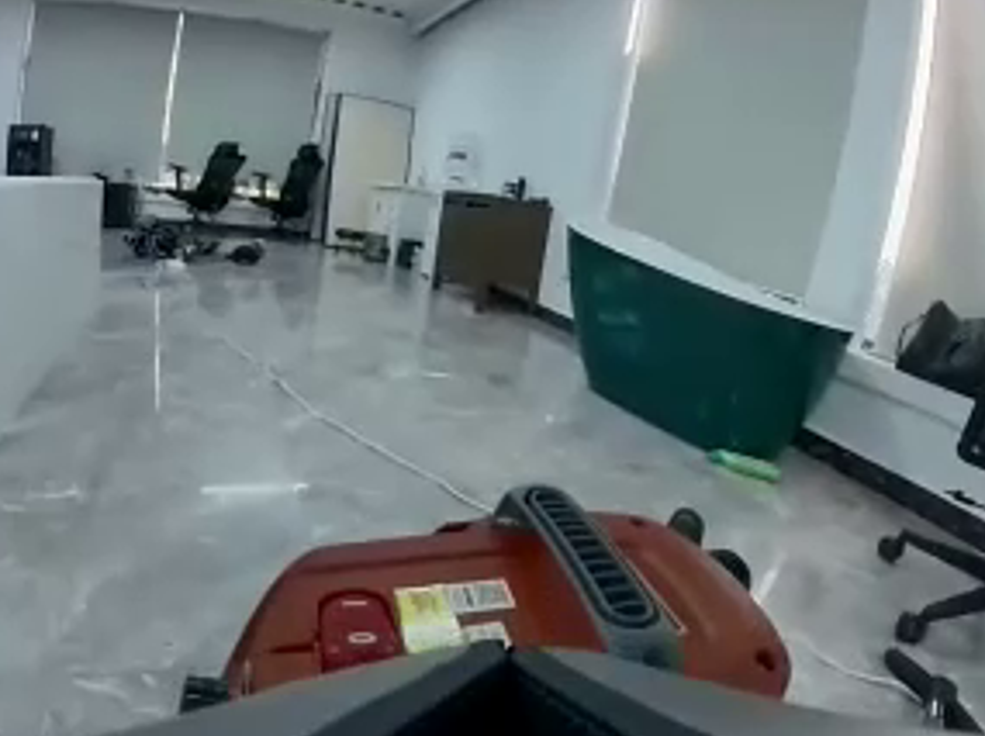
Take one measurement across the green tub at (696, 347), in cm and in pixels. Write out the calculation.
Physical span ≈ 96.7 cm
Opposite edges: (574, 300), (812, 404)
Span in pixels = √((812 − 574)² + (404 − 300)²) = 260 px
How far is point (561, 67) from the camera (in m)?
3.479
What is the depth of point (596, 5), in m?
3.117
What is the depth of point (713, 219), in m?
2.532
